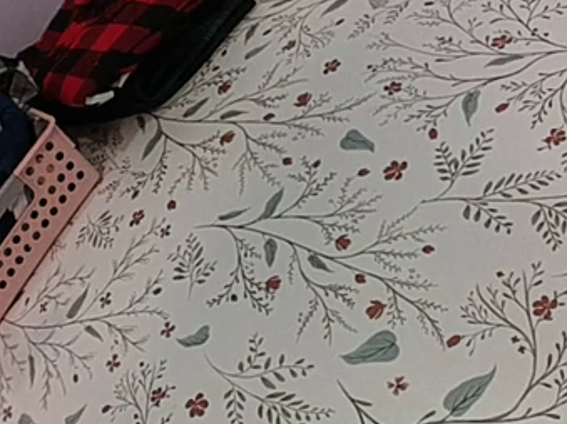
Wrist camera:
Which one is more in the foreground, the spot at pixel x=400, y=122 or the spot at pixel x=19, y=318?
The spot at pixel x=400, y=122.
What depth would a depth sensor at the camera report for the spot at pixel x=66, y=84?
55.1 cm.
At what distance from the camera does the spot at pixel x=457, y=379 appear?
27.3 cm.
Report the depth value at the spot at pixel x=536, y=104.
34.2 cm.
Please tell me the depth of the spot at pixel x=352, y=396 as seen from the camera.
29.8 cm.
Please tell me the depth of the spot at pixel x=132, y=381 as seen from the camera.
38.4 cm.
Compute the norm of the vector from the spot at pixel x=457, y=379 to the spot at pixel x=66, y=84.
47.0 cm.
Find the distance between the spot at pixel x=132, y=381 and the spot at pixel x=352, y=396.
16.9 cm.
